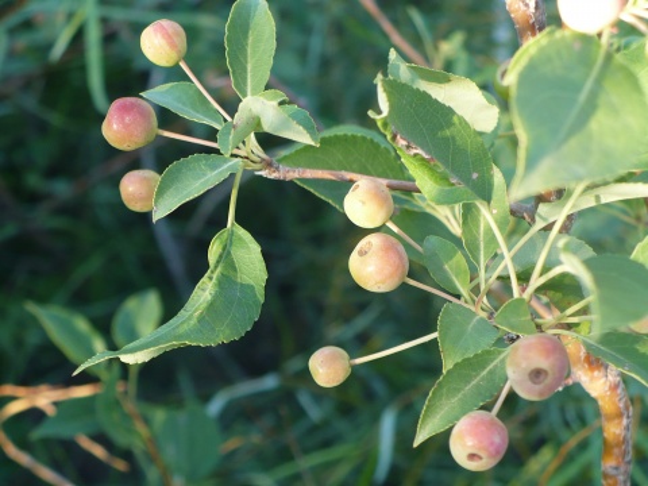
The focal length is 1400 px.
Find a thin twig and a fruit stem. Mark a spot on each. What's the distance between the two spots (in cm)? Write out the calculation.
Thin twig: at (327, 176), depth ≈ 29.5 cm
Fruit stem: at (555, 234), depth ≈ 26.7 cm
Difference in the image plane ≈ 4.5 cm
Depth difference = 29.5 - 26.7 = 2.8 cm
Straight-line distance = √(difference in the image plane² + depth difference²) = √(4.5² + 2.8²) = 5.3 cm
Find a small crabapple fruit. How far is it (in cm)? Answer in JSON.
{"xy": [537, 366], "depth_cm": 24.7}
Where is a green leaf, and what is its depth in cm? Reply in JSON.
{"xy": [208, 303], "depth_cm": 28.6}
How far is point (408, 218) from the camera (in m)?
0.34
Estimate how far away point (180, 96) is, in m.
0.30
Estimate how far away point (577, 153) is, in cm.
20.4
